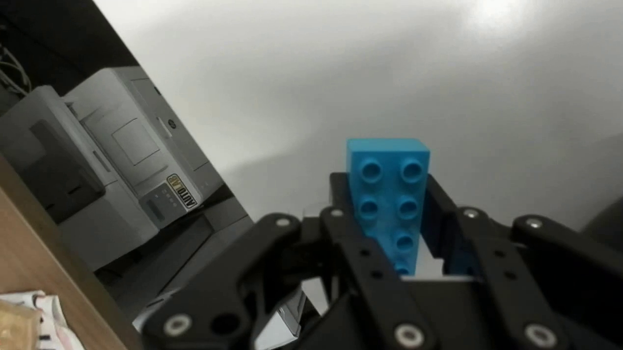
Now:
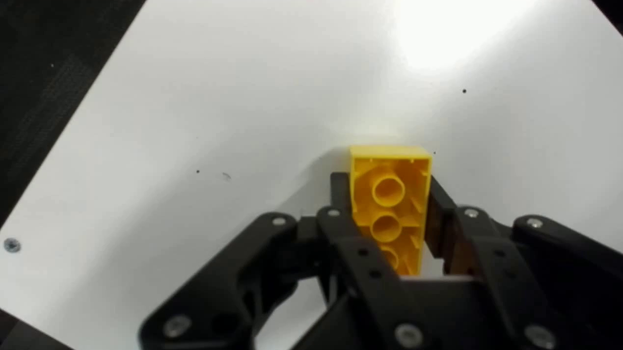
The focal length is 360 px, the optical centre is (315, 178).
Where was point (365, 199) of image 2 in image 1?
moved
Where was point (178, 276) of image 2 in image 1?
out of view
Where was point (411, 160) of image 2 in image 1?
moved
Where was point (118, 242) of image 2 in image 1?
out of view
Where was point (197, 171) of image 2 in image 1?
out of view
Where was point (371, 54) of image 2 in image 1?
out of view
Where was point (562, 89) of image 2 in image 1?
out of view
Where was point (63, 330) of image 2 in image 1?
out of view
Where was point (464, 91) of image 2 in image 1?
out of view
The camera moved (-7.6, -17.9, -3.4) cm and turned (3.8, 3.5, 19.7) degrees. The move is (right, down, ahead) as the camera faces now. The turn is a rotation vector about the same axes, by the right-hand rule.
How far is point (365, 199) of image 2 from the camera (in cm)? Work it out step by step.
Match in image 1: it moved, so can't triangulate
Depth ≈ 15.5 cm
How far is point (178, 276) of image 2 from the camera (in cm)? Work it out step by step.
Match in image 1: out of view, so can't triangulate
Depth ≈ 18.8 cm
